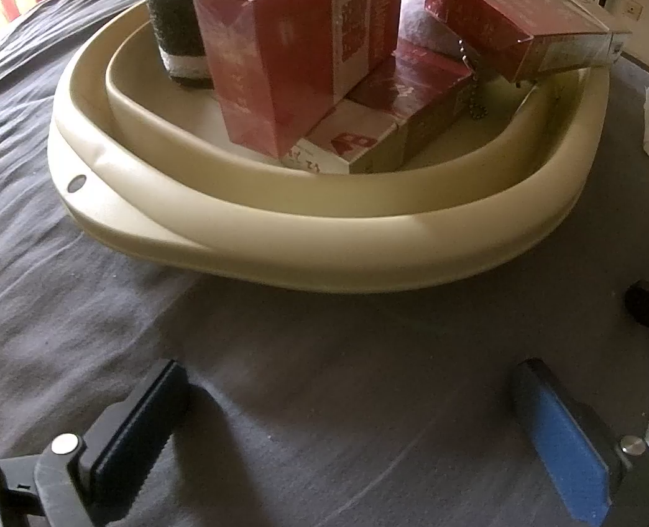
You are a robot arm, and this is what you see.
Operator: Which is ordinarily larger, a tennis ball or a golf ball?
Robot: A tennis ball is ordinarily larger than a golf ball.
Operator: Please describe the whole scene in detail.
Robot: A cream-coloured, basin-like container with a rounded rim rests on a wrinkled grey cloth and holds several boxes, mostly red, along with a dark item and a beaded chain. In the foreground, two gripper jaws reach in from the lower corners, and a blue pad is visible on the right one.
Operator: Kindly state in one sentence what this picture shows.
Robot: The picture shows a cream container holding red boxes and other items on a grey cloth, with a pair of gripper jaws in front of it.
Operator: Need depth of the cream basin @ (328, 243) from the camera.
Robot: The depth is 80 millimeters.
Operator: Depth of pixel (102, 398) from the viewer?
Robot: 107 millimeters or so.
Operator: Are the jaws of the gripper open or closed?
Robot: They are open.
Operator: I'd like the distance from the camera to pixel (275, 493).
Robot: Pixel (275, 493) sits about 94 millimeters away.
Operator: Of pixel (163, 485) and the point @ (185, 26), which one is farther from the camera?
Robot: Farther: the point @ (185, 26)
